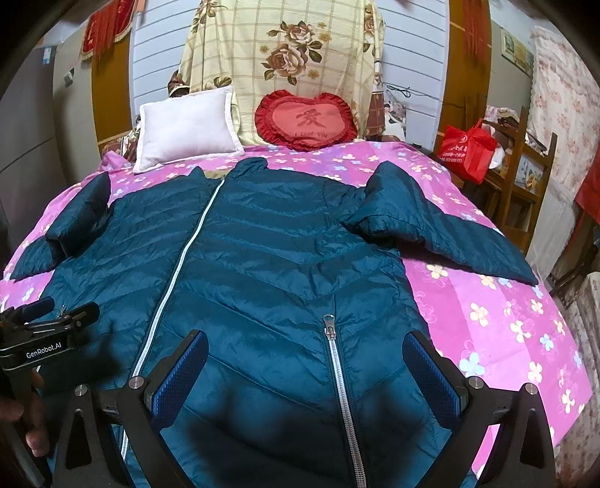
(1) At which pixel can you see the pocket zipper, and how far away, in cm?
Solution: [332, 338], 20.1 centimeters
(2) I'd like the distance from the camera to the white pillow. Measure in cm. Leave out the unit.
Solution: 67.5
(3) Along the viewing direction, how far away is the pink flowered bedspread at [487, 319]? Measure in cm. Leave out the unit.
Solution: 23.8
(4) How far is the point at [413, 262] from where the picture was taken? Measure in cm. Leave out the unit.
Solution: 32.1
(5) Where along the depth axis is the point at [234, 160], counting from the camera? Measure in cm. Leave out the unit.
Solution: 66.7
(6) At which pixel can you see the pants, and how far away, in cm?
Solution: Pants not found.
